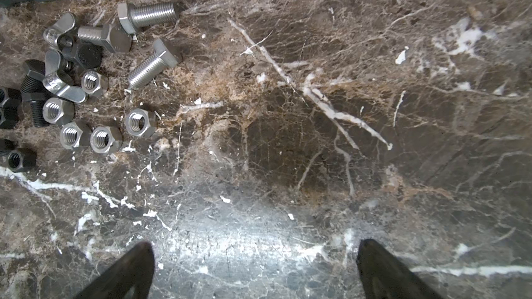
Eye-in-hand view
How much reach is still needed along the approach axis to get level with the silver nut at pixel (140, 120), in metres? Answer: 0.124 metres in the pointing direction.
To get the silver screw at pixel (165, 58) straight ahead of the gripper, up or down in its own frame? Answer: The gripper should go up.
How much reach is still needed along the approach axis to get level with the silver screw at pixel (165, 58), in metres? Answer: 0.128 metres in the pointing direction.
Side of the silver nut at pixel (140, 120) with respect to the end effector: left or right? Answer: Looks like left.
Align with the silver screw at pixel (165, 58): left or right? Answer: The answer is left.
